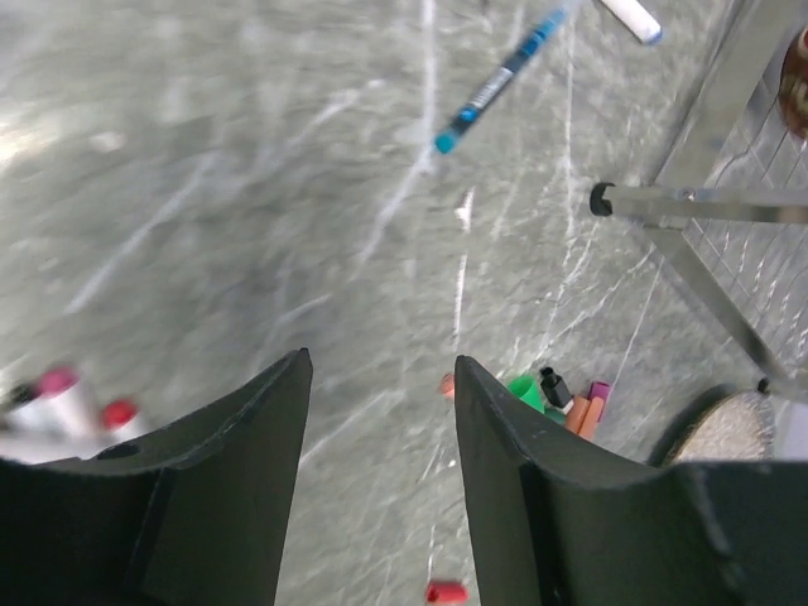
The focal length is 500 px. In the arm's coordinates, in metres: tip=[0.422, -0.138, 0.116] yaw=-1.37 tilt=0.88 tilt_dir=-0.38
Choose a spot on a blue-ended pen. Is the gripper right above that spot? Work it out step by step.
Blue-ended pen: at (534, 41)
Where the gripper would land: (271, 309)
Gap right in the image ~ 0.153 m
Gap up in the image ~ 0.142 m
Image right, in the arm's axes = (cos(yaw), sin(yaw)) = (cos(-1.37), sin(-1.37)) = (0.199, -0.980)
Image up, in the arm's axes = (-sin(yaw), cos(yaw)) = (0.980, 0.199)
Move = gap right * image right + gap up * image up = 0.153 * (0.199, -0.980) + 0.142 * (0.980, 0.199) = (0.170, -0.122) m
New position = tip + move = (0.422, -0.138) + (0.170, -0.122) = (0.592, -0.260) m
Length of the move = sqrt(0.170**2 + (-0.122)**2) = 0.209 m
Lined up (within 0.02 m)? 0.209 >= 0.02, so no
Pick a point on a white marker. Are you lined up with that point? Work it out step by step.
White marker: at (68, 398)
Where the gripper would land: (271, 309)
Gap right in the image ~ -0.083 m
Gap up in the image ~ -0.026 m
Image right, in the arm's axes = (cos(yaw), sin(yaw)) = (cos(-1.37), sin(-1.37)) = (0.199, -0.980)
Image up, in the arm's axes = (-sin(yaw), cos(yaw)) = (0.980, 0.199)
Move = gap right * image right + gap up * image up = -0.083 * (0.199, -0.980) + (-0.026) * (0.980, 0.199) = (-0.042, 0.076) m
New position = tip + move = (0.422, -0.138) + (-0.042, 0.076) = (0.380, -0.062) m
Length of the move = sqrt((-0.042)**2 + 0.076**2) = 0.087 m
Lined up (within 0.02 m)? 0.087 >= 0.02, so no
